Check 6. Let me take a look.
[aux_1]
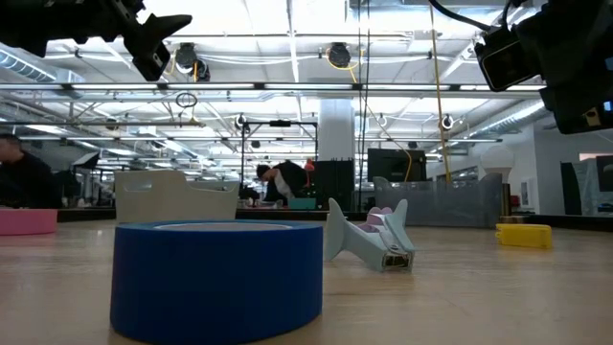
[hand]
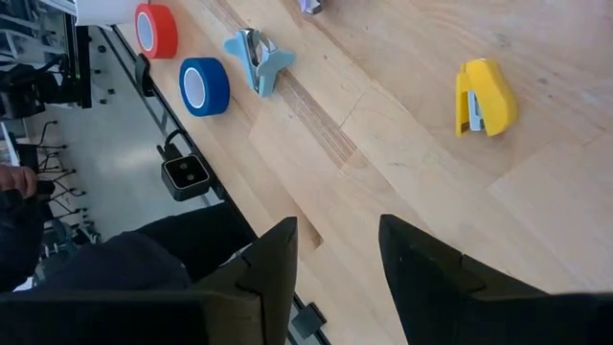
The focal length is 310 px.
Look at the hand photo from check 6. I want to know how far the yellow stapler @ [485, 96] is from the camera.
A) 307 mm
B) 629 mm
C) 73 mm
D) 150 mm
D) 150 mm
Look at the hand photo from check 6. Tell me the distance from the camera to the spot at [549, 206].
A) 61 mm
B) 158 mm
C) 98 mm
B) 158 mm
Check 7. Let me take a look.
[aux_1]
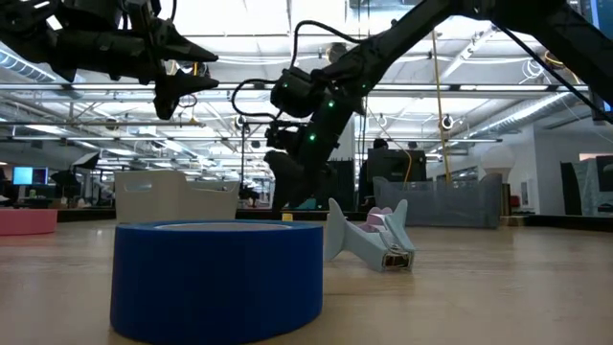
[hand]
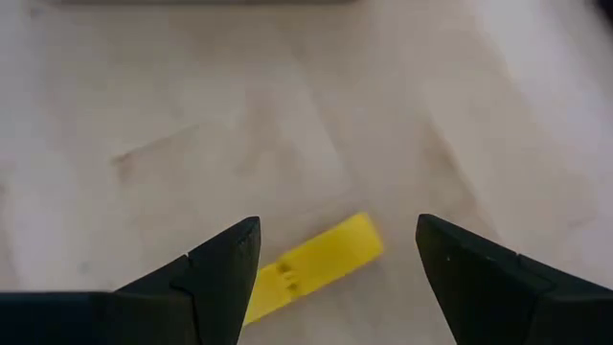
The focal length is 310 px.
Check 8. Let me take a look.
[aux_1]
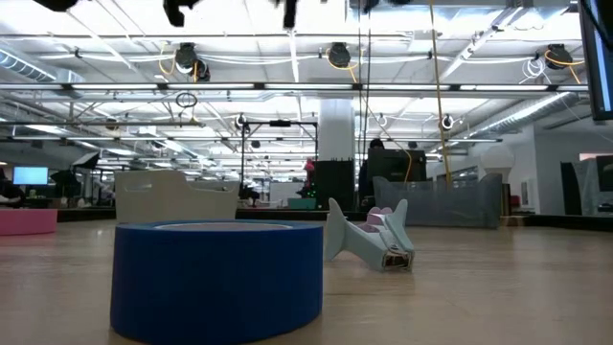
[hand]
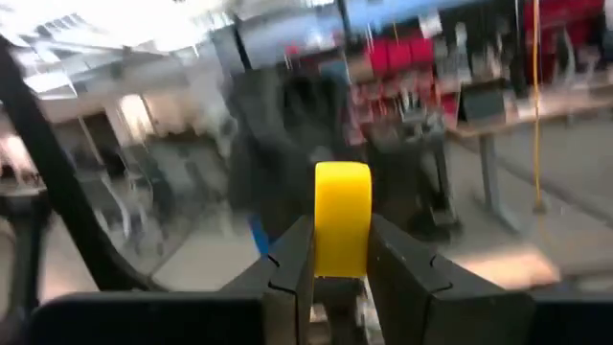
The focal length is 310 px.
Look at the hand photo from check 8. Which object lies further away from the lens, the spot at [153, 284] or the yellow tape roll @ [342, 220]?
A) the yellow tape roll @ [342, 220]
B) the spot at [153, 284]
B) the spot at [153, 284]
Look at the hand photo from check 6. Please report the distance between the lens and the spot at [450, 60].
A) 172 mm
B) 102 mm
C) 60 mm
A) 172 mm
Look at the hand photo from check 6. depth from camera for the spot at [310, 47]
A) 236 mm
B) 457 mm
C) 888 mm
A) 236 mm
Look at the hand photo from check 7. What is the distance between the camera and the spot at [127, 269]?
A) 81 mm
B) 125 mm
B) 125 mm
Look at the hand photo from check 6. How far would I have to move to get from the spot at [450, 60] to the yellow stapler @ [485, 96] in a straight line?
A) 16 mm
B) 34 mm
B) 34 mm
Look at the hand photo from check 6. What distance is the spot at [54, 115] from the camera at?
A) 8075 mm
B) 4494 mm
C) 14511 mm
B) 4494 mm
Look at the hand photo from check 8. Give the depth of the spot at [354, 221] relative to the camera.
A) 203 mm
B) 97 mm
B) 97 mm
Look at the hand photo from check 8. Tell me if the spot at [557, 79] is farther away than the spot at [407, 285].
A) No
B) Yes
B) Yes
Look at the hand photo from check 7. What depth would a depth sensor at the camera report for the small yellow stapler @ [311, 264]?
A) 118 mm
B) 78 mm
A) 118 mm
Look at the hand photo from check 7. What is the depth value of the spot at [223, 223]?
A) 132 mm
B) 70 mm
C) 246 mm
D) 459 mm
A) 132 mm
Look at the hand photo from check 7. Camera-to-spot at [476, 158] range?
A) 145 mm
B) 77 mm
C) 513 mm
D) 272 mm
A) 145 mm
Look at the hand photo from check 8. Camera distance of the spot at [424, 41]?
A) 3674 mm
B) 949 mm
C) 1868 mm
C) 1868 mm
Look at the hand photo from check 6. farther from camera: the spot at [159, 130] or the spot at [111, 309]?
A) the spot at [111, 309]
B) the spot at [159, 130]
B) the spot at [159, 130]
